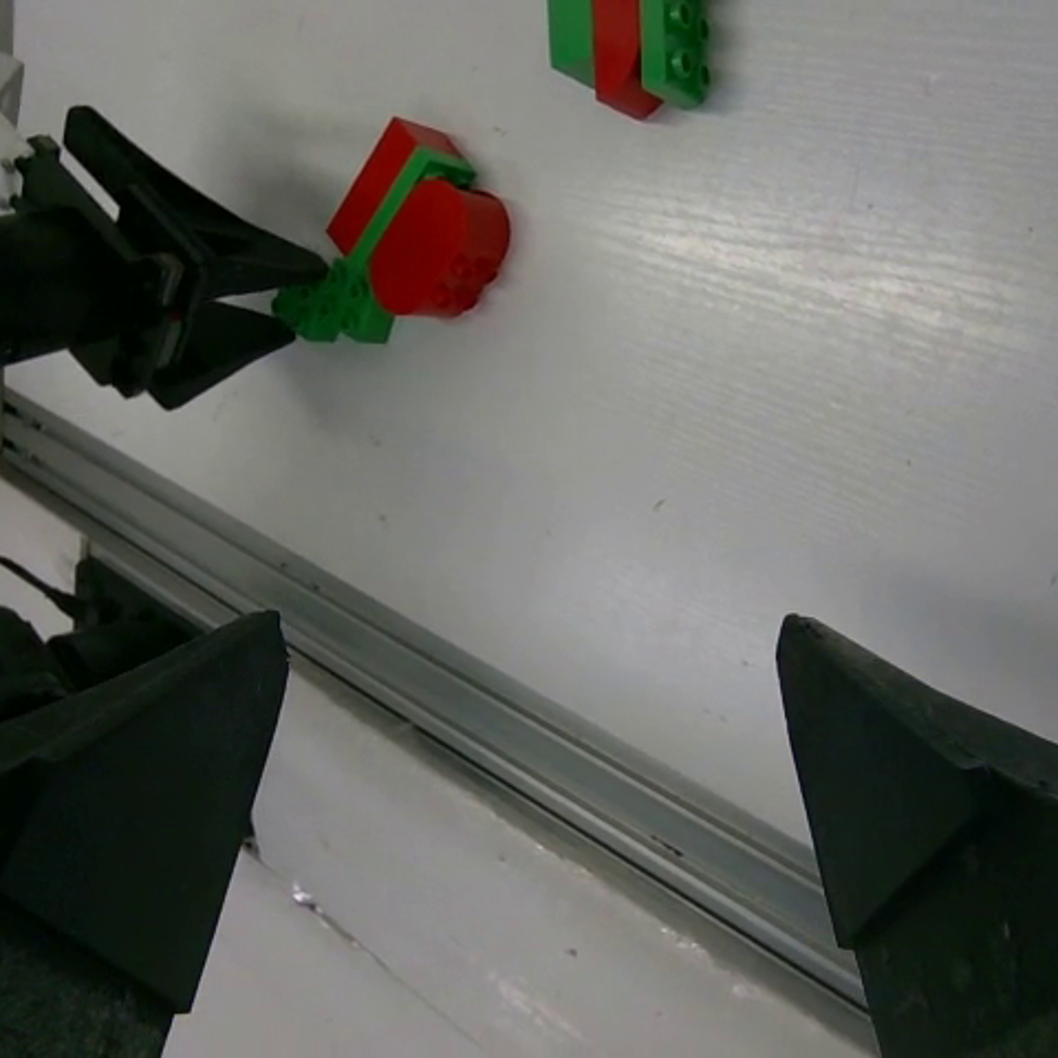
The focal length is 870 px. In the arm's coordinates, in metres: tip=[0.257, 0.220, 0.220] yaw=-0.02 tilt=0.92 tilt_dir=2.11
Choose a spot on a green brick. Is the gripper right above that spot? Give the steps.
Green brick: pixel (671, 38)
Spot straight below the gripper: (869, 517)
Gap right in the picture ~ -0.065 m
Gap up in the picture ~ 0.168 m
Picture right, in the arm's axes = (cos(yaw), sin(yaw)) = (cos(-0.02), sin(-0.02)) = (1.000, -0.020)
Picture up, in the arm's axes = (-sin(yaw), cos(yaw)) = (0.020, 1.000)
Move = gap right * picture right + gap up * picture up = -0.065 * (1.000, -0.020) + 0.168 * (0.020, 1.000) = (-0.062, 0.169) m
Target = tip + move = (0.257, 0.220) + (-0.062, 0.169) = (0.195, 0.389) m
Distance to move = sqrt((-0.062)**2 + 0.169**2) = 0.180 m
Lined up (within 0.02 m)? 0.180 >= 0.02, so no
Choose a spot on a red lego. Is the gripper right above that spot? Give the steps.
Red lego: pixel (441, 252)
Spot straight below the gripper: (869, 517)
Gap right in the picture ~ -0.171 m
Gap up in the picture ~ 0.105 m
Picture right, in the arm's axes = (cos(yaw), sin(yaw)) = (cos(-0.02), sin(-0.02)) = (1.000, -0.020)
Picture up, in the arm's axes = (-sin(yaw), cos(yaw)) = (0.020, 1.000)
Move = gap right * picture right + gap up * picture up = -0.171 * (1.000, -0.020) + 0.105 * (0.020, 1.000) = (-0.169, 0.108) m
Target = tip + move = (0.257, 0.220) + (-0.169, 0.108) = (0.088, 0.328) m
Distance to move = sqrt((-0.169)**2 + 0.108**2) = 0.201 m
Lined up (within 0.02 m)? 0.201 >= 0.02, so no
